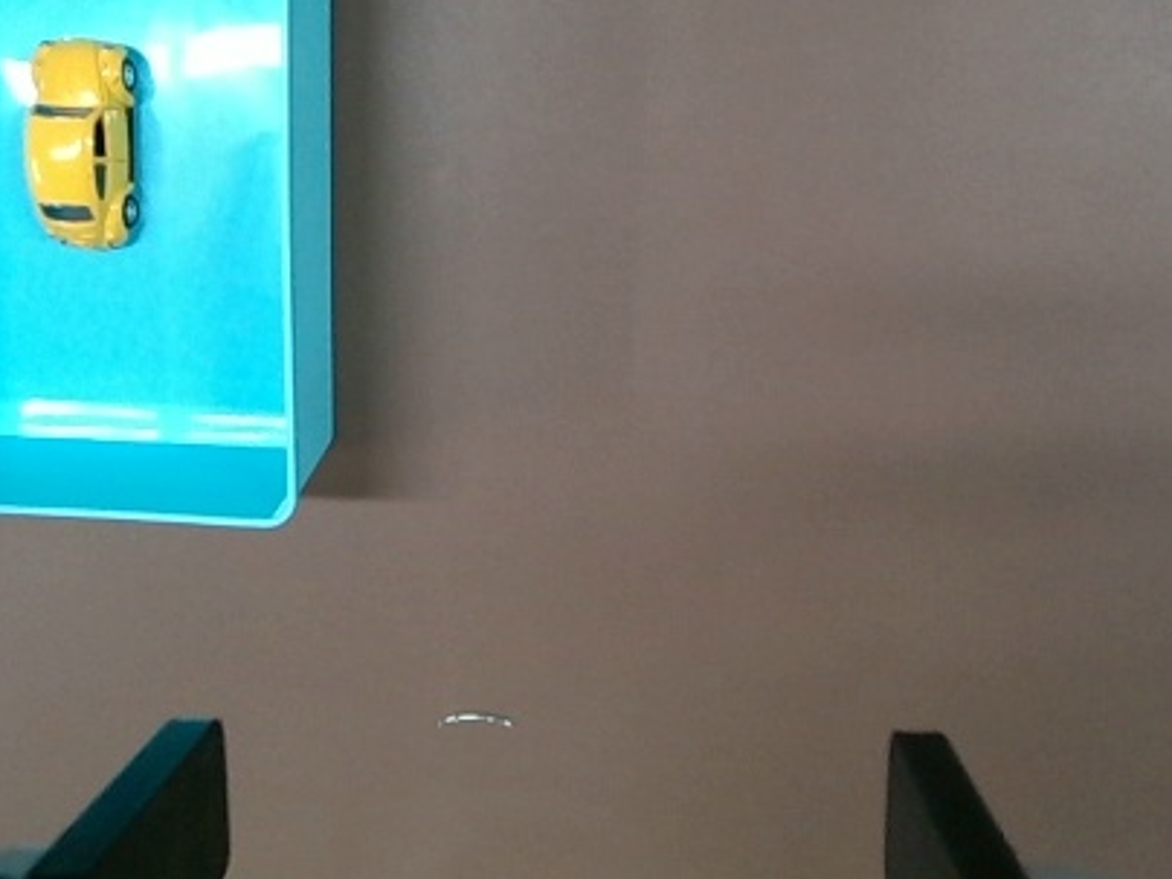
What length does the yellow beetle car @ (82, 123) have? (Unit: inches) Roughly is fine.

4 inches

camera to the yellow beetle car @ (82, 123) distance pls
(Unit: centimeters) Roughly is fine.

55 centimeters

